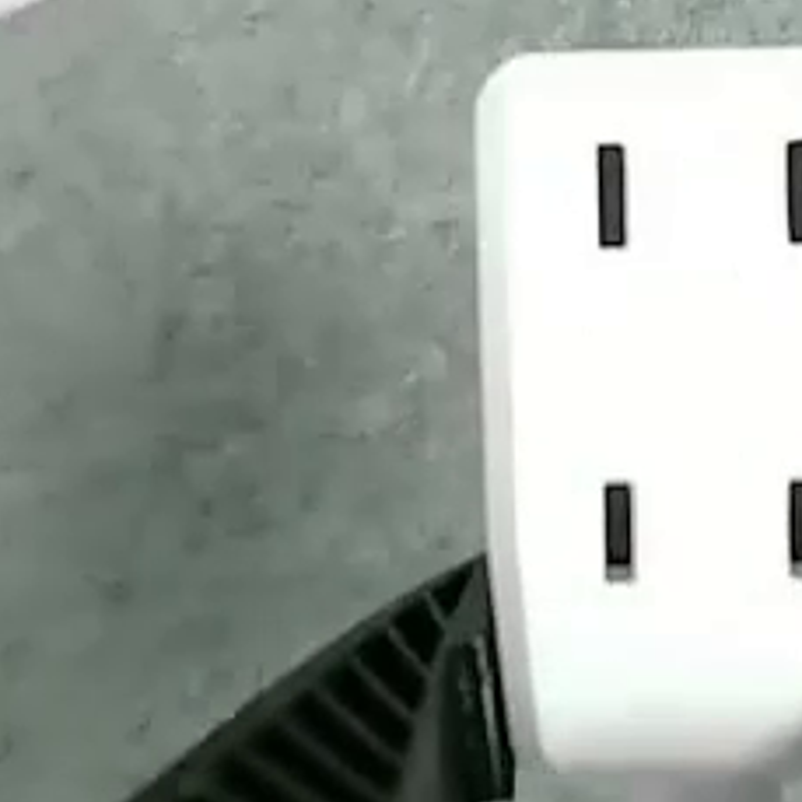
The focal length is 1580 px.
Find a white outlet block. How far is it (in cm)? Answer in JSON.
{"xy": [705, 457], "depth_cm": 11.2}
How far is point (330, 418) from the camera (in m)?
0.32
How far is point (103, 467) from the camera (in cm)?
33.5
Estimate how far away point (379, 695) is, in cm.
11.1
